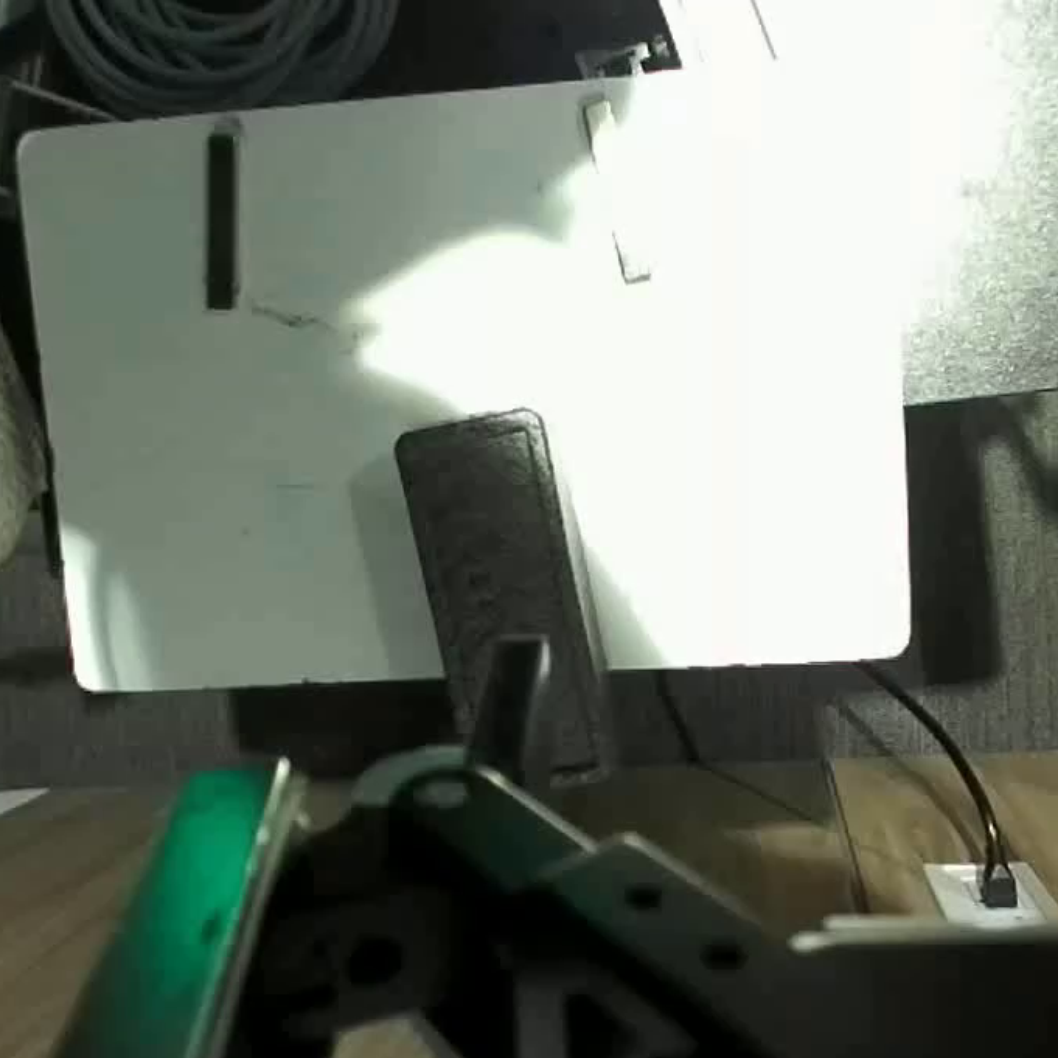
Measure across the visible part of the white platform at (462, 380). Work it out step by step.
True size ≈ 29.5 cm
Edges: (46, 403), (897, 358)
Size in pixels = √((897 − 46)² + (403 − 358)²) = 852 px
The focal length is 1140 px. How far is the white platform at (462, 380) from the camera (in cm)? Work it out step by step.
Depth = focal length × true size / size in pixels = 1140 × 29.5 / 852 = 39.5 cm
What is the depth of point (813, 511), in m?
0.383
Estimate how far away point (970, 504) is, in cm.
128.3
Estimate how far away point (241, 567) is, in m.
0.402
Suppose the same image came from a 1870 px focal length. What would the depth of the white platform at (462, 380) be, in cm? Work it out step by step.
Depth = focal length × true size / size in pixels = 1870 × 29.5 / 852 = 64.7 cm
